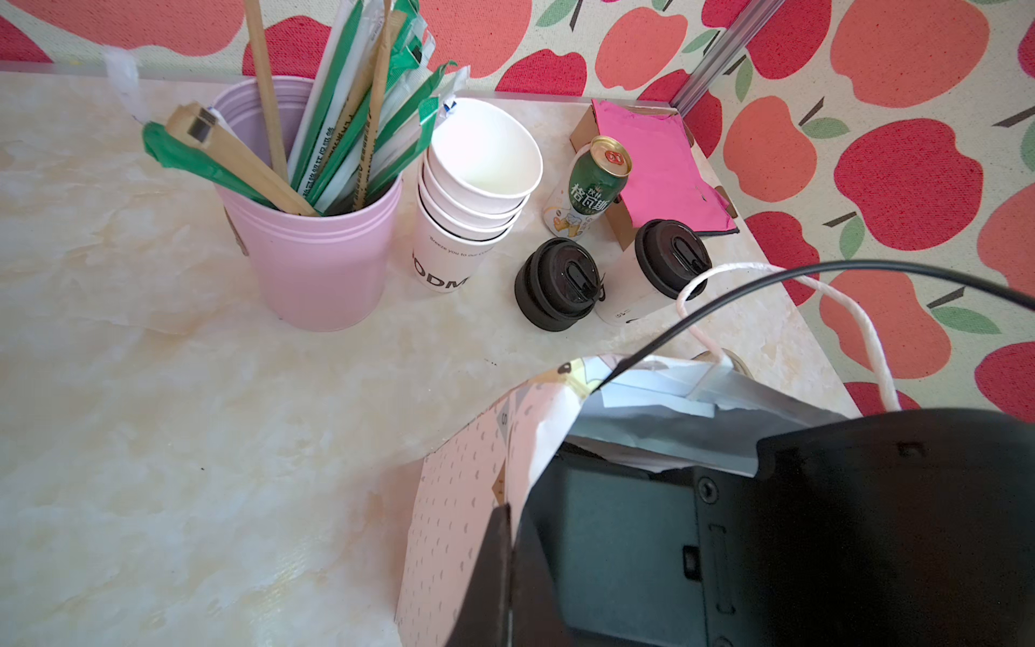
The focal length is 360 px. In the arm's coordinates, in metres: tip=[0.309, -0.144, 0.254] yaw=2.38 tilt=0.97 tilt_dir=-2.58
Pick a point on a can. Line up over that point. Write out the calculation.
Can: at (584, 194)
Going straight down, the gripper lands at: (403, 516)
Offset right in the image ≈ 0.154 m
Offset up in the image ≈ 0.306 m
Image right, in the arm's axes = (cos(yaw), sin(yaw)) = (cos(2.38), sin(2.38)) = (-0.724, 0.690)
Image up, in the arm's axes = (-sin(yaw), cos(yaw)) = (-0.690, -0.724)
Move = offset right × image right + offset up × image up = 0.154 × (-0.724, 0.690) + 0.306 × (-0.690, -0.724) = (-0.323, -0.115) m
New position = tip + move = (0.309, -0.144) + (-0.323, -0.115) = (-0.014, -0.259) m
Distance to move = √((-0.323)² + (-0.115)²) = 0.343 m
Lined up before the move (within 0.02 m)? 0.343 ≥ 0.02, so no
